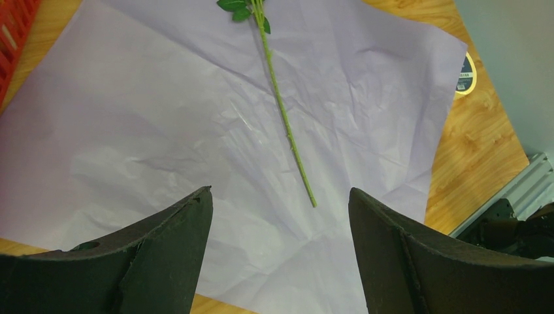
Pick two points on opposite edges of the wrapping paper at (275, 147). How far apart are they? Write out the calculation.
Physical size ≈ 56.5 cm
Edge pixels: (23, 85), (428, 185)
Size in the image = √((428 − 23)² + (185 − 85)²) = 417 px
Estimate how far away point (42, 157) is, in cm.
28.9
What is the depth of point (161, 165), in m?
0.329
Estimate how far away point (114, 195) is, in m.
0.308
